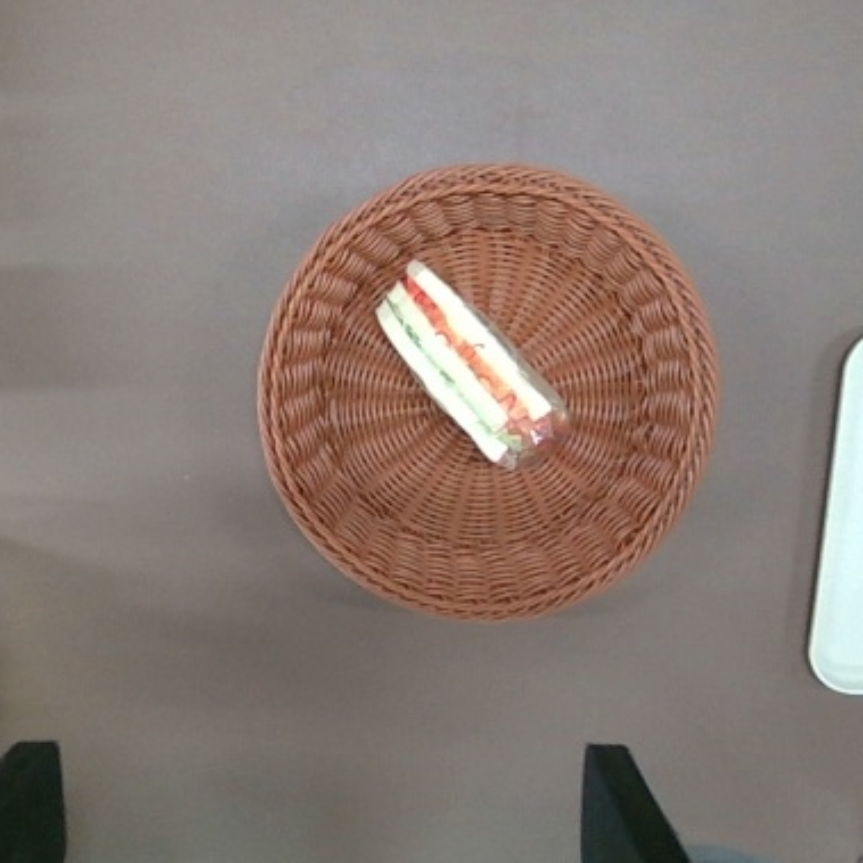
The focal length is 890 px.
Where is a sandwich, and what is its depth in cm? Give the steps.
Pixel: (470, 367)
Edges: (430, 398), (497, 335)
Apparent span = √((497 − 430)² + (398 − 335)²) = 92 px
True span ≈ 5.3 cm
Depth = focal length × true span / apparent span = 890 × 5.3 / 92 = 51.3 cm
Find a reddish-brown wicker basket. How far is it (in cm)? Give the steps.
Pixel: (322, 486)
Edges: (260, 363), (716, 420)
Apparent span = √((716 − 260)² + (420 − 363)²) = 460 px
True span ≈ 29.2 cm
Depth = focal length × true span / apparent span = 890 × 29.2 / 460 = 56.5 cm
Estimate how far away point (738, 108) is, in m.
0.569
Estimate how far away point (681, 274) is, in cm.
53.6
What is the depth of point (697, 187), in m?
0.581
